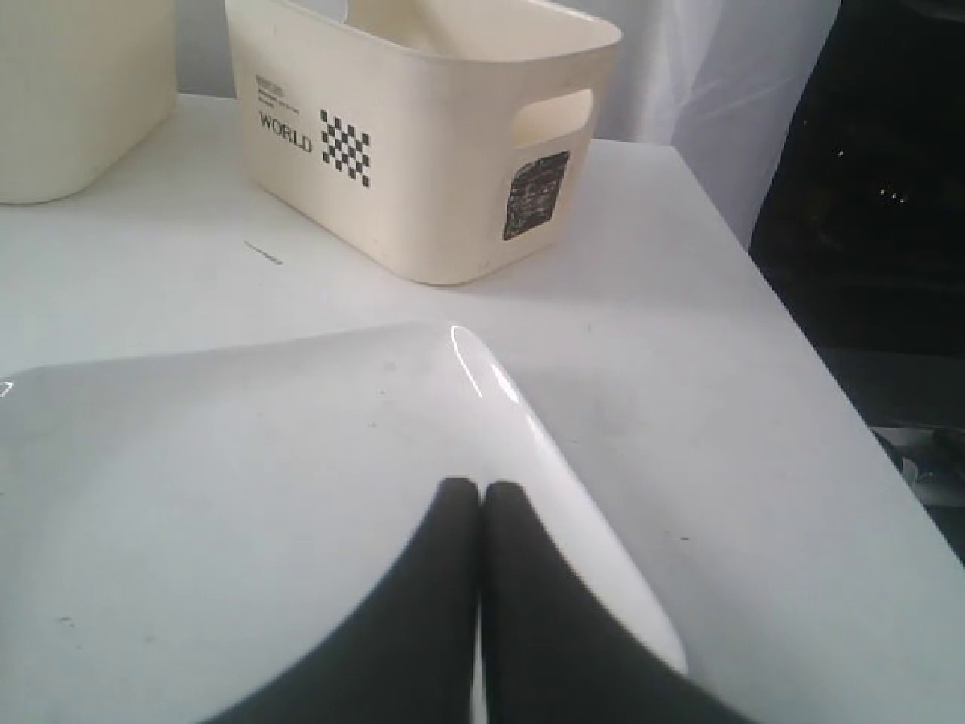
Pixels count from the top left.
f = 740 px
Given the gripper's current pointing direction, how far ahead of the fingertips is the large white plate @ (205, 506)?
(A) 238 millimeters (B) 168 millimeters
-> B
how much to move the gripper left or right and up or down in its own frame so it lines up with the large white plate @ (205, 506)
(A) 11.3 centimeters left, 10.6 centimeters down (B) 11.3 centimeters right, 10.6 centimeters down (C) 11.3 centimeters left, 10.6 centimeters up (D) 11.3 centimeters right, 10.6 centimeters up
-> A
